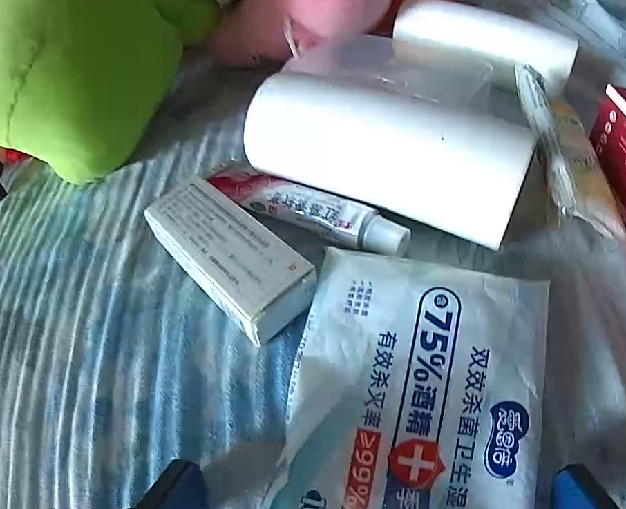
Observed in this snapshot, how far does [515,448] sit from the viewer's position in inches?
3.51

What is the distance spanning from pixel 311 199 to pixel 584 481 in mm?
117

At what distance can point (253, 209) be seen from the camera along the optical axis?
15.2cm

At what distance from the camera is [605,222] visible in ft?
0.40

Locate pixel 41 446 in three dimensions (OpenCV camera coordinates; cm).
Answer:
(-9.9, 5.9, 11.6)

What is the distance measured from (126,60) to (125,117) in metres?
0.03

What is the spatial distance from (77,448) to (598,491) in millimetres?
151

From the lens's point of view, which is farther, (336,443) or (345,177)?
(345,177)

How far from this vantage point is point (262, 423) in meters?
0.11

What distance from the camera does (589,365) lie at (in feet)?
0.35

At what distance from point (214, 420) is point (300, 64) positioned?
0.541 feet

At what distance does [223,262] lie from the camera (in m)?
0.13

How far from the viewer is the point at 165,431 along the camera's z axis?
4.49 inches

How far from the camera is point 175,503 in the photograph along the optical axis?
0.274 ft

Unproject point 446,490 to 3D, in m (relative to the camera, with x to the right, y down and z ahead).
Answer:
(0.031, 0.055, 0.086)

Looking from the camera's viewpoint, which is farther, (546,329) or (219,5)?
(219,5)

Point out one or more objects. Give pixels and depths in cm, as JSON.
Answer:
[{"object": "white roll", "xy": [391, 162], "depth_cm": 11.8}, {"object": "ointment tube", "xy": [322, 210], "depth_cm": 13.9}, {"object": "small white carton", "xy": [232, 252], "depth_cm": 13.2}]

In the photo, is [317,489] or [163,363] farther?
[163,363]
